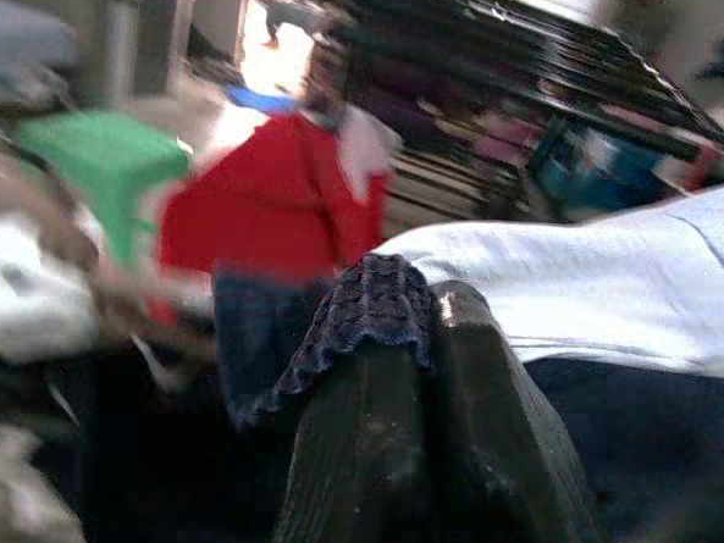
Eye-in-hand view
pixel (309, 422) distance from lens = 6.0 cm
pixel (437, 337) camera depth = 7.0 cm
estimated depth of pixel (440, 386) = 6.3 cm
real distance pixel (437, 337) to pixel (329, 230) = 52.7 cm
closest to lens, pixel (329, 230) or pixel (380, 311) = pixel (380, 311)
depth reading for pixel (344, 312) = 7.0 cm
